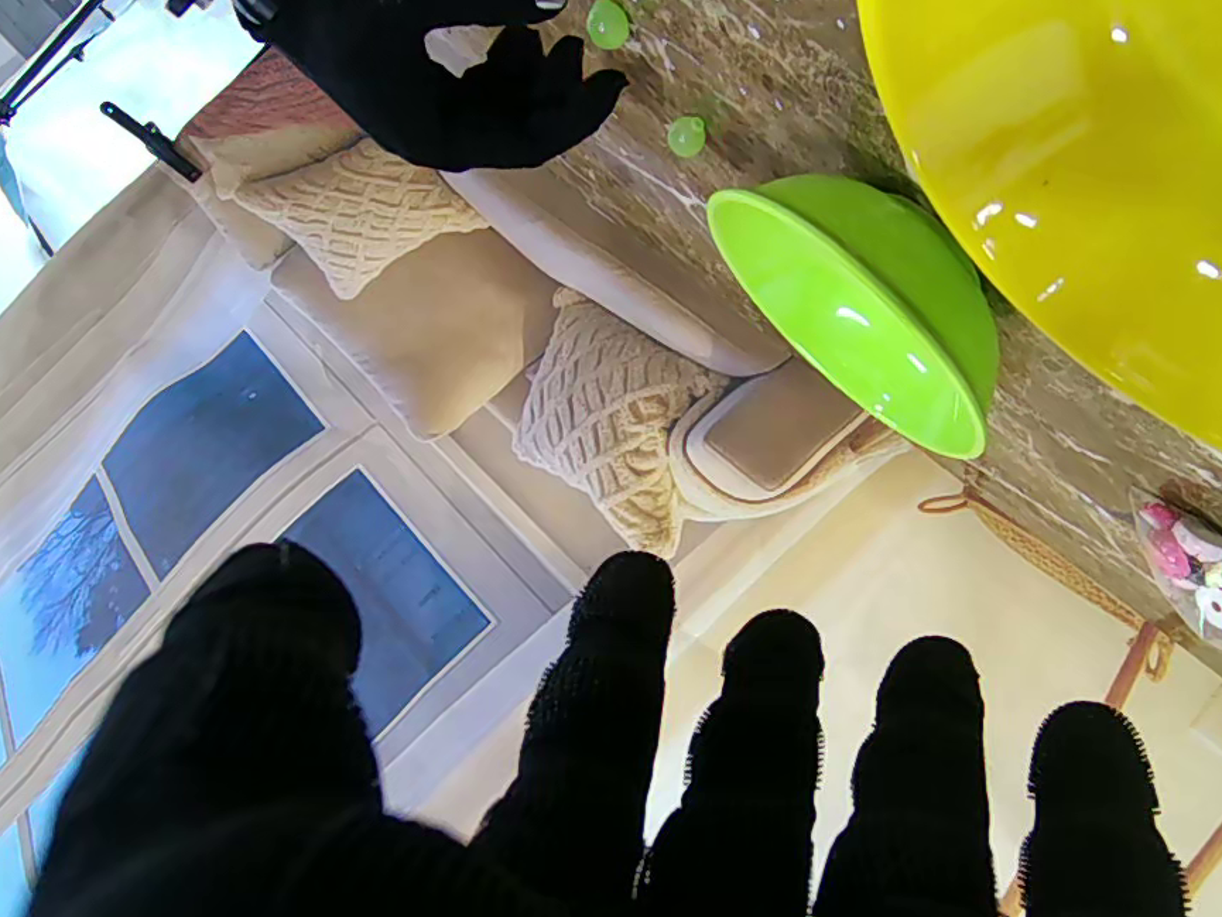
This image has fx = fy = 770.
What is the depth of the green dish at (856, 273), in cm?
26.6
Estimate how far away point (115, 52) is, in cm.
227.0
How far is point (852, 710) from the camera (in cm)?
56.1
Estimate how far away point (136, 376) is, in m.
0.830
